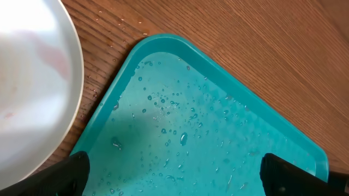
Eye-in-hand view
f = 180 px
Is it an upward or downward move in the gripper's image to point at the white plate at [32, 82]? up
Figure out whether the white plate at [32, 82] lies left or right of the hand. left
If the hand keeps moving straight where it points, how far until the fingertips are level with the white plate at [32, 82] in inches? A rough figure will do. 2 inches
